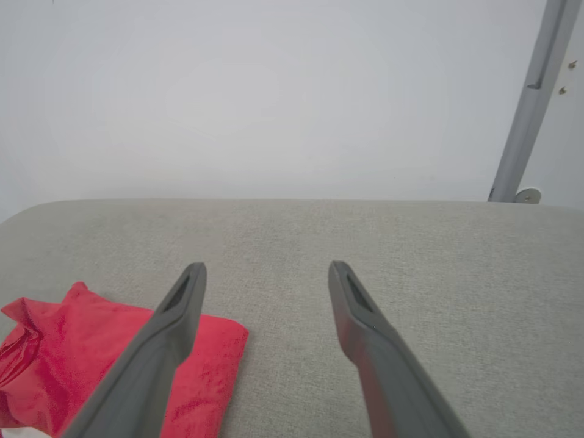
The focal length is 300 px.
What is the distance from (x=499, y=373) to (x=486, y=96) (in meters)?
0.413

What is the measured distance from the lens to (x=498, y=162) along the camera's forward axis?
54.6 cm

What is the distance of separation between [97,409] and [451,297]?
319mm

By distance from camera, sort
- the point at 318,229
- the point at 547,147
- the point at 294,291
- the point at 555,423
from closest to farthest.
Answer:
the point at 555,423, the point at 294,291, the point at 318,229, the point at 547,147

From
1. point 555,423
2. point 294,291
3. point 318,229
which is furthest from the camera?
point 318,229

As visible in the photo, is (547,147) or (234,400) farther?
(547,147)

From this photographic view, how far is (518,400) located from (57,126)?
2.927 feet

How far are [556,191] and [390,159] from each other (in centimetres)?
32.0

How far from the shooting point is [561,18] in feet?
1.449

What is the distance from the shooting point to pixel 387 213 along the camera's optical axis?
1.385 feet

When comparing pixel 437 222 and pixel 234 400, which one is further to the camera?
pixel 437 222

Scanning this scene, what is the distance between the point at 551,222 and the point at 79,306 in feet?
1.752

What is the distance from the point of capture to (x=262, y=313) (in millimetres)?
307

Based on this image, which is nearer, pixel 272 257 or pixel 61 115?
pixel 272 257

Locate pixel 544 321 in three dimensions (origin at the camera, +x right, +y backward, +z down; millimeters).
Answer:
(222, -281, 90)

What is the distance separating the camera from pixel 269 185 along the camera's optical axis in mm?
646

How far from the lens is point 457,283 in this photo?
0.319 meters

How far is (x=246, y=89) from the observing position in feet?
1.743

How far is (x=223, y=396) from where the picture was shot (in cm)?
22.4

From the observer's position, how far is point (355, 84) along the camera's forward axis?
50.2cm

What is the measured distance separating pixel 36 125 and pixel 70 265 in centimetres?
47.0

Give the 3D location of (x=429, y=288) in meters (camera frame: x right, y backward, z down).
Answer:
(0.137, -0.316, 0.070)

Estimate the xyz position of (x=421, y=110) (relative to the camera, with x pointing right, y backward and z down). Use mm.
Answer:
(211, -512, -178)
